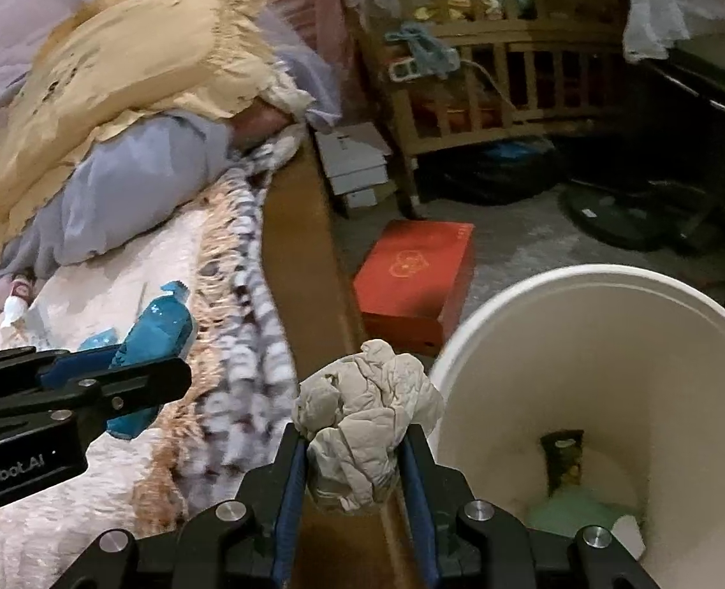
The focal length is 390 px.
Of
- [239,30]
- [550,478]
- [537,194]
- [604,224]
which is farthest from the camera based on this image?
[537,194]

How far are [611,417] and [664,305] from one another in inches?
6.28

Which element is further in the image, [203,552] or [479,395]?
[479,395]

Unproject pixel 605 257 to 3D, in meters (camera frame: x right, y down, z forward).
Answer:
(0.626, -0.111, 0.877)

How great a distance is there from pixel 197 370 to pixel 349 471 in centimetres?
19.1

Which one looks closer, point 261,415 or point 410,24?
point 261,415

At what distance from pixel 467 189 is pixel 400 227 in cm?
29.4

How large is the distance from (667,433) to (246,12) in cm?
81.4

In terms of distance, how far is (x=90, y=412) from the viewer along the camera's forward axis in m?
0.102

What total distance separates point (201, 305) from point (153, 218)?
0.230 metres

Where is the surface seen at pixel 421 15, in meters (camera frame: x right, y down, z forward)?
(0.146, -0.676, 0.767)

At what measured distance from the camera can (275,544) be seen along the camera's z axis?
66 mm

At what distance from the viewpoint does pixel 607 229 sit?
0.891m

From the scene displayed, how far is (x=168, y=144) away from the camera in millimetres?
421

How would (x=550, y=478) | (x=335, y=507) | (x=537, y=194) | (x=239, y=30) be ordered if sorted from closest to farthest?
(x=335, y=507)
(x=550, y=478)
(x=239, y=30)
(x=537, y=194)

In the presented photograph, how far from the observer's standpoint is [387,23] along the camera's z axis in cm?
76.2

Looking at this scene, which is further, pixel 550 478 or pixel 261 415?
pixel 550 478

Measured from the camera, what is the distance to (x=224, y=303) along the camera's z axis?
31.6 cm

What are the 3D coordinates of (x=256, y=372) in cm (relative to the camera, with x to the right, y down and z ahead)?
(-6.7, 4.9, 24.0)

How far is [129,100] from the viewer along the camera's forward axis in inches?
15.77

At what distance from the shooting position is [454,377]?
0.229m

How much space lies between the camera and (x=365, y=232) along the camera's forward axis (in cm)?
109.8

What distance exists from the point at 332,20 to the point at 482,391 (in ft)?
4.735
